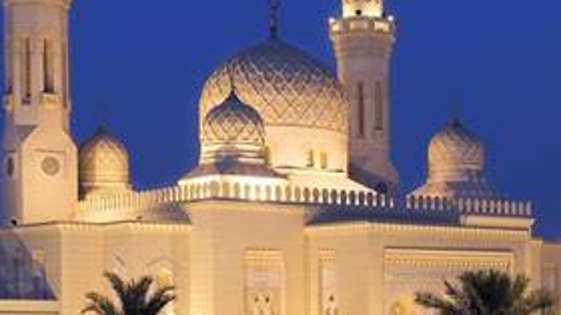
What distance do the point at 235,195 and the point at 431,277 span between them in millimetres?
7470

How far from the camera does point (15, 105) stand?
5064 cm

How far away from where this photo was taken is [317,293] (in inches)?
1915

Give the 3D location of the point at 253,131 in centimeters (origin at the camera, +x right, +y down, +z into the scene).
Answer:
(-97, -93, 4914)

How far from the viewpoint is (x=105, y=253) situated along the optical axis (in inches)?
1907

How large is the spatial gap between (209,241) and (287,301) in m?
3.91

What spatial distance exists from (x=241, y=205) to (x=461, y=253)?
832 cm

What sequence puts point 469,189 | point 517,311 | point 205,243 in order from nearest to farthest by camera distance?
point 517,311 → point 205,243 → point 469,189

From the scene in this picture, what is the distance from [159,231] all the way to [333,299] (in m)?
6.55

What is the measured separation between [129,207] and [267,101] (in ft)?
21.9

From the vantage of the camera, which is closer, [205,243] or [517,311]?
[517,311]

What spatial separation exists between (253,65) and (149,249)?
9.65m

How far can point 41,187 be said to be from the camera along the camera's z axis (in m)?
50.7

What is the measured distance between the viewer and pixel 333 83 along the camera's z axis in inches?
2141

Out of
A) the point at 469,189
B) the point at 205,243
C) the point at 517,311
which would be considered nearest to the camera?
the point at 517,311

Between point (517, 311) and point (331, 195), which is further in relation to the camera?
point (331, 195)

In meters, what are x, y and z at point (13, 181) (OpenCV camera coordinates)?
(-9.82, 0.88, 50.73)

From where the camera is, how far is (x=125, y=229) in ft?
155

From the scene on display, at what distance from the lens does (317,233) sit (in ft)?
159

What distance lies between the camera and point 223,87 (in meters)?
53.5

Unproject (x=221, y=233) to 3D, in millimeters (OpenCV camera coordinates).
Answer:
(-2007, 2581, 46927)

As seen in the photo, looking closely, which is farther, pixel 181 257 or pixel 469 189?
pixel 469 189

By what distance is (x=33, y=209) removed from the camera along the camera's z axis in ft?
165
